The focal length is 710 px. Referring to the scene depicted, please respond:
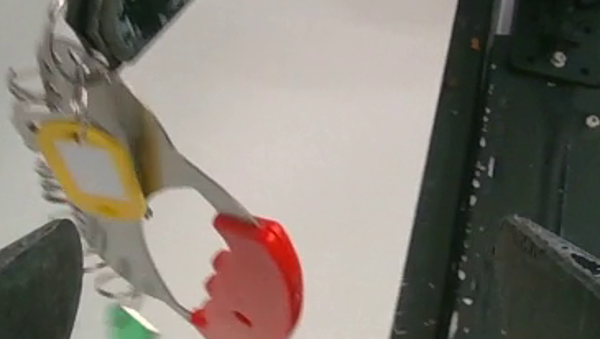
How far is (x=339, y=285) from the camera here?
1.481 ft

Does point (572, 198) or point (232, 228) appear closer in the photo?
point (232, 228)

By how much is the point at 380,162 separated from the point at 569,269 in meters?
0.381

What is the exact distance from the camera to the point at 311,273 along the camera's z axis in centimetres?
45.4

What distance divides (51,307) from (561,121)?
0.444 meters

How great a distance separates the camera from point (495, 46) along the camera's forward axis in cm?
53.6

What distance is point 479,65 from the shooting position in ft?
1.785

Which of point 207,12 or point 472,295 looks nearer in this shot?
point 472,295

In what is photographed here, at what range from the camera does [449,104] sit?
522 millimetres

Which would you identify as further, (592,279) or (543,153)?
(543,153)

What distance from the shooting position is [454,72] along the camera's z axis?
537 millimetres

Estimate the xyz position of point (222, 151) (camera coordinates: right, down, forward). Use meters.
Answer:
(-0.054, -0.012, 0.490)

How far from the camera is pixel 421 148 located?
1.632ft

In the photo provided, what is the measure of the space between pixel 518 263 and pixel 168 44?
43.2cm

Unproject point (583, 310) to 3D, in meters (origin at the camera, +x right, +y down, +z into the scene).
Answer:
(0.042, 0.021, 0.106)

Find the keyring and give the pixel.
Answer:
(251, 280)

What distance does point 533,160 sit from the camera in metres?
0.490

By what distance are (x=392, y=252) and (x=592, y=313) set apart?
36.2cm
